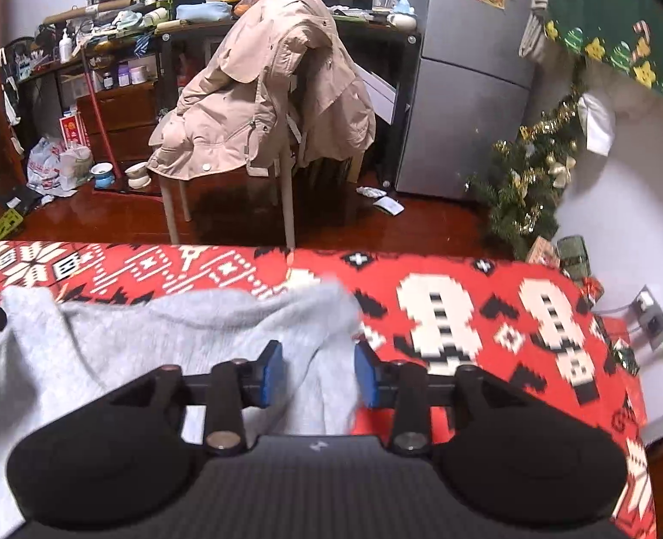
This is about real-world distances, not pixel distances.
Distance of pixel 564,95 relative to pixel 223,149? -> About 119.9 cm.
For pixel 394,338 and pixel 223,149, whose distance to the camera is larger? -> Pixel 223,149.
How much distance lies between pixel 183,235 and pixel 465,352, point to point? -> About 110.7 cm.
Quick one: pixel 581,167 nearer the lens than pixel 465,352? Return a boolean. -> False
How far is pixel 576,397 to pixel 581,167? -> About 105.4 cm.
